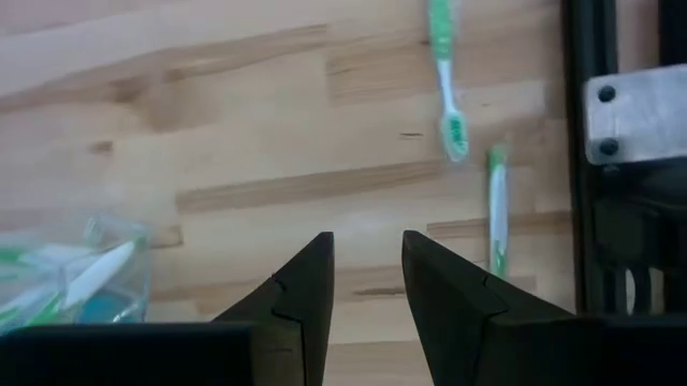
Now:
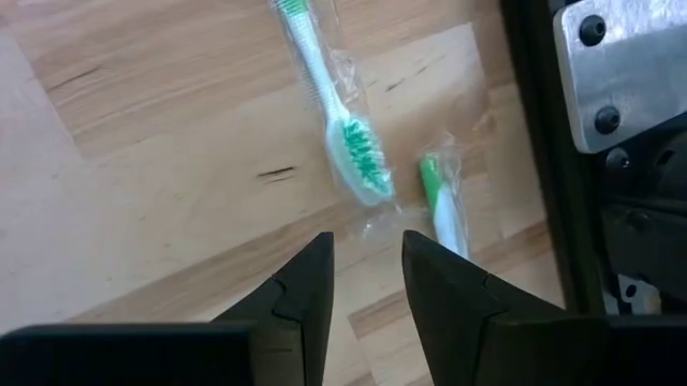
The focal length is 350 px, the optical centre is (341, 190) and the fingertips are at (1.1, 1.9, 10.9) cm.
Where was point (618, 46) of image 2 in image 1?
[625, 105]
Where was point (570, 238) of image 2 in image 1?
[581, 223]
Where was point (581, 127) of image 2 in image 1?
[590, 147]
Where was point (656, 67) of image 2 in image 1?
[653, 122]
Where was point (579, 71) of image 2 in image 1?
[593, 115]
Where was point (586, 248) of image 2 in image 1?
[588, 228]
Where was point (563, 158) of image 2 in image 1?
[582, 168]
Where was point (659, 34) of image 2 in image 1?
[660, 103]
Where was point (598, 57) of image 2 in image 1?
[609, 109]
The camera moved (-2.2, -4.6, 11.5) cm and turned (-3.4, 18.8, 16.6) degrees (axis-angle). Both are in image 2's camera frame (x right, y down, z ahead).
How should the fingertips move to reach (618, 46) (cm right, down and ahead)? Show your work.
Same point in image 1: (625, 105)
Lens distortion: small
With the camera's turn undone = (625, 105) rotated by (3.4, -18.8, -16.6) degrees = (444, 47)
Disparity in x = 444 - 618 = -174 px
Pixels from centre = 444 - 341 = 103 px
Depth = (focal length * move right - pixels from centre * move ahead) / disparity = (350 * (-2.2) - 103 * 11.5) / (-174) = (-770 - 1184.5) / (-174) = -1954.5 / (-174) = 11.2 cm
Right of the camera: about 9.0 cm
Down from the camera: about -4.7 cm
Offset = (right, down, depth) - fingertips = (9.0, -4.7, 11.2) - (1.1, 1.9, 10.9) = (7.9, -6.6, 0.3) cm
If I closed now, would that point be between the fingertips? no
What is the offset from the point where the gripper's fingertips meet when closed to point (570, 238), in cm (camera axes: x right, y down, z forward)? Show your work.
Same point in image 1: (581, 223)
Lens distortion: small
With the camera's turn undone = (581, 223) rotated by (3.4, -18.8, -16.6) degrees = (437, 154)
Disparity in x = 437 - 570 = -133 px
Pixels from centre = 437 - 341 = 96 px
Depth = (focal length * move right - pixels from centre * move ahead) / disparity = (350 * (-2.2) - 96 * 11.5) / (-133) = (-770 - 1104) / (-133) = -1874 / (-133) = 14.1 cm
Right of the camera = (x - centre x) * depth / focal length = (570 - 341) * 14.1 / 350 = 9.2 cm
Down from the camera = (y - centre y) * depth / focal length = (238 - 190) * 14.1 / 350 = 1.9 cm
Offset = (right, down, depth) - fingertips = (9.2, 1.9, 14.1) - (1.1, 1.9, 10.9) = (8.1, 0.0, 3.2) cm
If I closed now, would that point be between the fingertips? no
